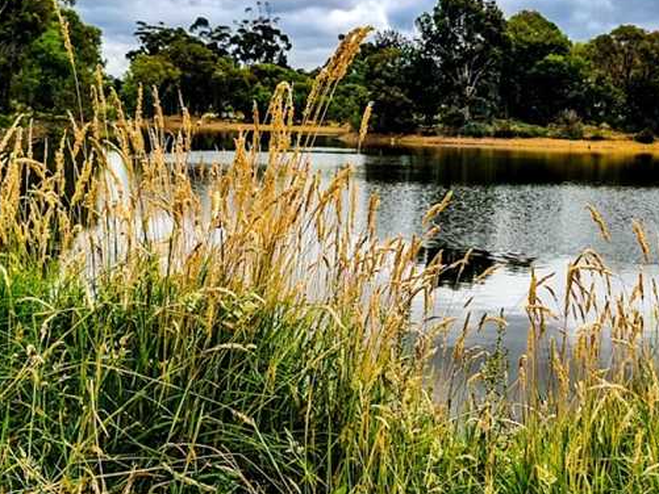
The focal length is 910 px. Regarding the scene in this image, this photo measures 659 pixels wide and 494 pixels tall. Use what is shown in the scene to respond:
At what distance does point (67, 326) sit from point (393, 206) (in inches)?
840

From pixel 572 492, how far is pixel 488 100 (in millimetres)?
67500

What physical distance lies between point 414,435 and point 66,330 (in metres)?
1.48

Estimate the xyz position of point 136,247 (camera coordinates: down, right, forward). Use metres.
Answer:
(0.00, -0.81, 3.94)

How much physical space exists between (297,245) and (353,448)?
91cm

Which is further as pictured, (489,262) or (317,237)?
(489,262)

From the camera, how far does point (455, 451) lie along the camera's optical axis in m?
3.76

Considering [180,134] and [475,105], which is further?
[475,105]

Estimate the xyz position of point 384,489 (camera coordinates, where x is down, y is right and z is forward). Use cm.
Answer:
(92, 21, 351)

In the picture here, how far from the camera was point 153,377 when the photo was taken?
3.61m

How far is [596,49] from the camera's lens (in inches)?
2842

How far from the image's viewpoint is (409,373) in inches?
159

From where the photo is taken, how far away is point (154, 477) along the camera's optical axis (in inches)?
141

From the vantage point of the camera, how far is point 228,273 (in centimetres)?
380

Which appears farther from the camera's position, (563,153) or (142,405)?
(563,153)

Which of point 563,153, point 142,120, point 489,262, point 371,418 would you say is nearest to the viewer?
point 371,418

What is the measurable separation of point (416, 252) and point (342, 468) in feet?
3.04

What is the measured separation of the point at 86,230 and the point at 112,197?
0.75 ft

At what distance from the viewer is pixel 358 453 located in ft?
11.6

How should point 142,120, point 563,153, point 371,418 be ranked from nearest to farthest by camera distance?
point 371,418, point 142,120, point 563,153

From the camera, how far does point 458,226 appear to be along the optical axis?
22.0 m

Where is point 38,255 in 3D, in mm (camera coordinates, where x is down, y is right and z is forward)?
(40, -1478, 4804)

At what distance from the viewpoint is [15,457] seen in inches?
135
